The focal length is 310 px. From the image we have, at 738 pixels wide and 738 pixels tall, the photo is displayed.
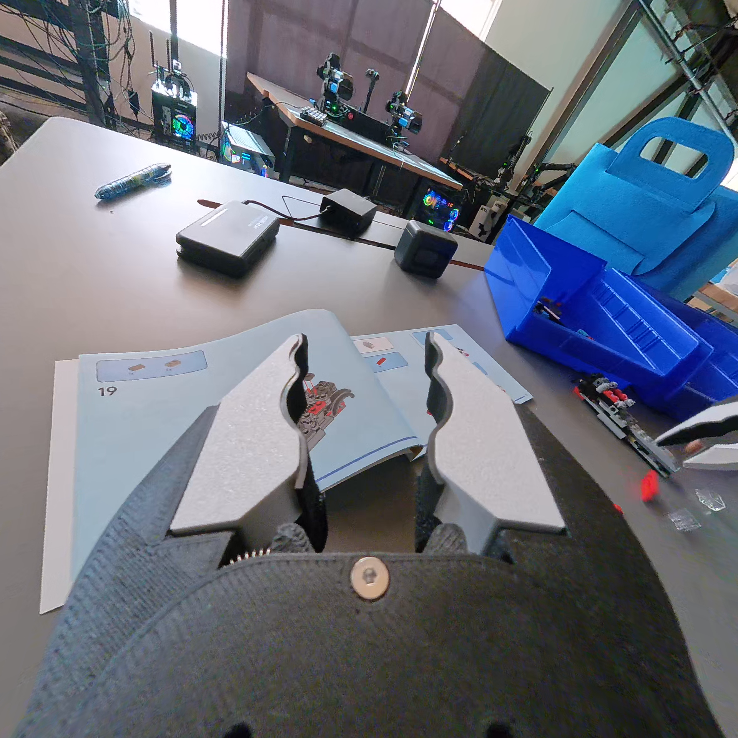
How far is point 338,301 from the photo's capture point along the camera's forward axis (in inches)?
12.88

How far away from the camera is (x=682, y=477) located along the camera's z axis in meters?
0.338

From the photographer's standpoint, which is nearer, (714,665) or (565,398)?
(714,665)

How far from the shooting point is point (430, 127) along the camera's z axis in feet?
11.726

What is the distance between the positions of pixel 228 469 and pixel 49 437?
139 millimetres

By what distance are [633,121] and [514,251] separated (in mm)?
6610

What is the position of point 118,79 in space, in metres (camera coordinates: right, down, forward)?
(-1.840, -2.128, 2.278)

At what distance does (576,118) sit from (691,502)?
231.00 inches

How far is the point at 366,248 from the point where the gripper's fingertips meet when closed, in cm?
35.4

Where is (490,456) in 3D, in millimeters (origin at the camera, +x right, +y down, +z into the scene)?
(30, 21, 76)

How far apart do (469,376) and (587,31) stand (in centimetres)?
579.0

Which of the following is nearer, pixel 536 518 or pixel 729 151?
pixel 536 518

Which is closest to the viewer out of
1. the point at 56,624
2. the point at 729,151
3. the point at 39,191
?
the point at 56,624

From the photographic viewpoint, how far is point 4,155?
1.041m

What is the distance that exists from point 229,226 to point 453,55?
4.350 meters

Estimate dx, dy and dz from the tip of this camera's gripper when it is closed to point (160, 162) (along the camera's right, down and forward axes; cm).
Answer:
(-27.4, -25.5, 25.4)

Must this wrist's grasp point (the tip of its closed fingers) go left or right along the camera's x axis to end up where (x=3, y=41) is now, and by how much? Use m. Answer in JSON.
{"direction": "left", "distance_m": 2.146}

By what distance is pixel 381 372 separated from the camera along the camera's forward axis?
10.64 inches

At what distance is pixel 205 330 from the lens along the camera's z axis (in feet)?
0.756

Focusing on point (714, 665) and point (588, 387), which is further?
point (588, 387)

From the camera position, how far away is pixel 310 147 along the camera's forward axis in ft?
9.969

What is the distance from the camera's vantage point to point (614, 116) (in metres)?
4.457

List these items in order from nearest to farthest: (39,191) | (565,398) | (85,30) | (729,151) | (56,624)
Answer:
(56,624), (39,191), (565,398), (729,151), (85,30)

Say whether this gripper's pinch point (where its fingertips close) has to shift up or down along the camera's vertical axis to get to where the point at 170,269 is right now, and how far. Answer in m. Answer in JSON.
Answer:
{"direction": "up", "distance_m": 0.068}

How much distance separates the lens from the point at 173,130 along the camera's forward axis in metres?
2.084

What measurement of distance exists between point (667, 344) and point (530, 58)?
4941 mm

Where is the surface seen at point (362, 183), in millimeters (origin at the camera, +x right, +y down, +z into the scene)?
(-74, -2170, 3623)
